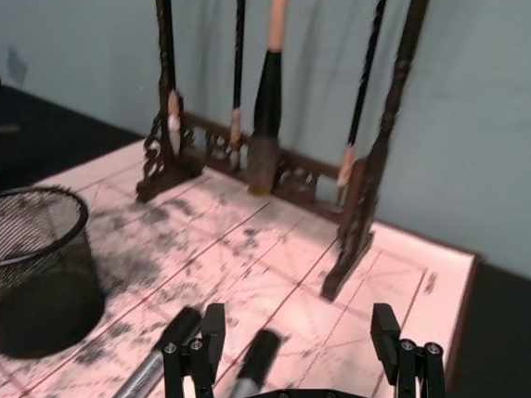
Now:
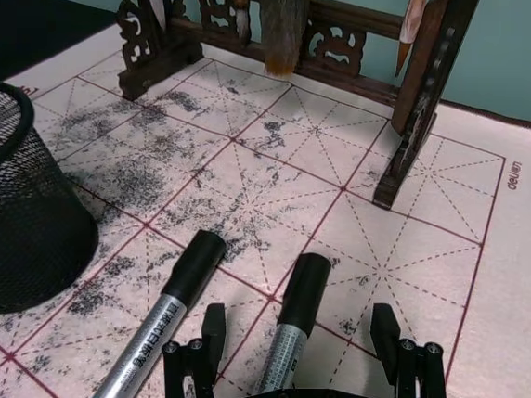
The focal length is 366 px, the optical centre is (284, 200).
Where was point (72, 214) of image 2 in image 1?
[93, 285]
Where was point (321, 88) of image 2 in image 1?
[289, 207]
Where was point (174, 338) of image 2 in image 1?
[156, 387]
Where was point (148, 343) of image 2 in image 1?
[138, 386]
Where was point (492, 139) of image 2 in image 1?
[417, 254]
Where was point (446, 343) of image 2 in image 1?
out of view
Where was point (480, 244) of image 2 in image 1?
hidden
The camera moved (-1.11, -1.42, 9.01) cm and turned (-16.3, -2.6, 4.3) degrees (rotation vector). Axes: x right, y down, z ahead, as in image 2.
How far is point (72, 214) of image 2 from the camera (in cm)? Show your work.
Match in image 1: (93, 285)
Lens distortion: small
Corrected for the turn = (93, 285) rotated by (16.3, 2.6, -4.3) degrees = (122, 191)
Disparity in x = 122 - 72 = 50 px
Pixels from centre = 122 - 284 = -162 px
Depth = (focal length × move right - pixels from centre × move ahead) / disparity = (366 × (-1.11) - (-162) × 9.01) / 50 = (-406.26 - (-1459.62)) / 50 = 1053.36 / 50 = 21.1 cm
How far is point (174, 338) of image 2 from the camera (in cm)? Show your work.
Match in image 1: (156, 387)
Lens distortion: small
Corrected for the turn = (156, 387) rotated by (16.3, 2.6, -4.3) degrees = (195, 275)
Disparity in y = 275 - 338 = -63 px
Pixels from centre = 275 - 200 = 75 px
Depth = (focal length × move down - pixels from centre × move ahead) / disparity = (366 × (-1.42) - 75 × 9.01) / (-63) = (-519.72 - 675.75) / (-63) = -1195.47 / (-63) = 19.0 cm
